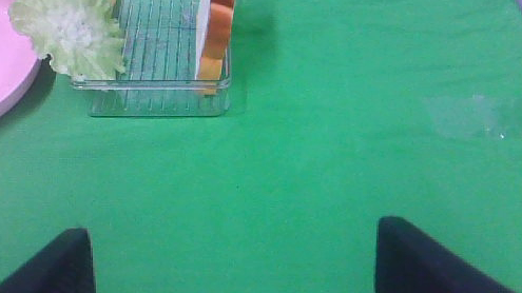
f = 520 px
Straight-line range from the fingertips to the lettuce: 37.6 cm.
